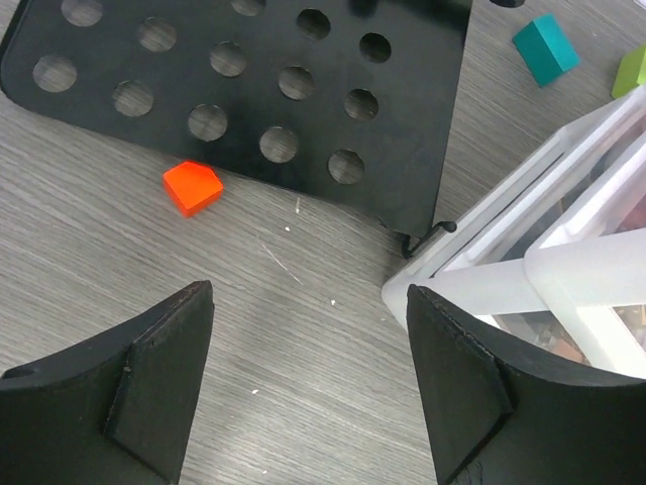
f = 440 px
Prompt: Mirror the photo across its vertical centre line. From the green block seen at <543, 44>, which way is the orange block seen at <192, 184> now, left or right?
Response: right

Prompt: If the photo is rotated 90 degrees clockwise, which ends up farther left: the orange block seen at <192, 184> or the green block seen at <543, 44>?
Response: the orange block

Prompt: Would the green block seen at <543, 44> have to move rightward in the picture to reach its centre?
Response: no

